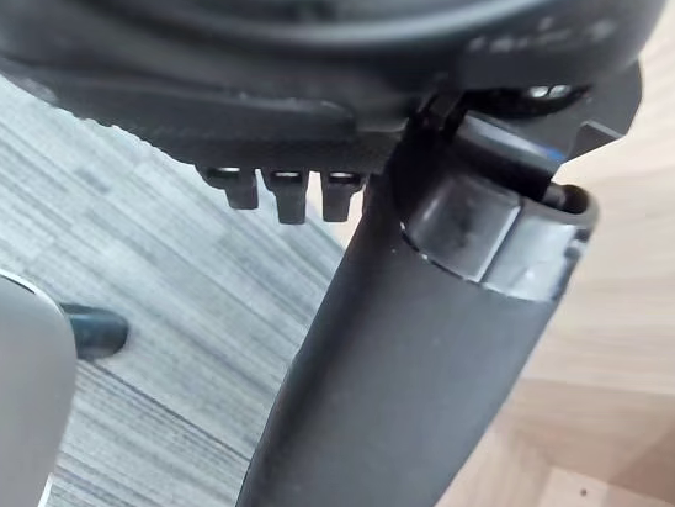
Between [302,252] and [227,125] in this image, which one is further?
[302,252]

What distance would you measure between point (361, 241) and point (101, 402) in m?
0.59

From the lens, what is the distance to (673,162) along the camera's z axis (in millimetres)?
258

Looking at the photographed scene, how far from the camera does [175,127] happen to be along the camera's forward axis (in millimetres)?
67

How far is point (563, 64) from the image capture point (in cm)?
4.8

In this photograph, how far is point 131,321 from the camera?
1.773ft

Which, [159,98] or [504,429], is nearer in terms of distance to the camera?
[159,98]

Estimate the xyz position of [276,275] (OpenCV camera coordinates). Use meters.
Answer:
(-0.108, 0.040, 0.648)

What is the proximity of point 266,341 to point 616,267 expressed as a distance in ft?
1.62

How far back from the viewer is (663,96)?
242 mm

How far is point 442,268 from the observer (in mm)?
54

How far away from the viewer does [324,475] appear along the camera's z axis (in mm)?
60

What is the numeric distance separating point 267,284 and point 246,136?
58.5 cm

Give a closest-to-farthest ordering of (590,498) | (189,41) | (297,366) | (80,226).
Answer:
(189,41)
(297,366)
(80,226)
(590,498)

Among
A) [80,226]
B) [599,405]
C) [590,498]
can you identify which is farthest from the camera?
[590,498]

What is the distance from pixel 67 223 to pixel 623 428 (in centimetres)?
80.0

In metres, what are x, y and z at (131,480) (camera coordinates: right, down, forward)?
(-0.289, 0.317, 0.503)

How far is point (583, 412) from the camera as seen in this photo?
19.19 inches

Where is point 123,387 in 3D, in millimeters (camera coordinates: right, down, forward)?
(-305, 192, 521)

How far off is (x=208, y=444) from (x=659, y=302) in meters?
0.59

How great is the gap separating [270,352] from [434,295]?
1.973 ft

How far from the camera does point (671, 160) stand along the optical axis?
10.15 inches

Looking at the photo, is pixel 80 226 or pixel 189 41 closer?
pixel 189 41
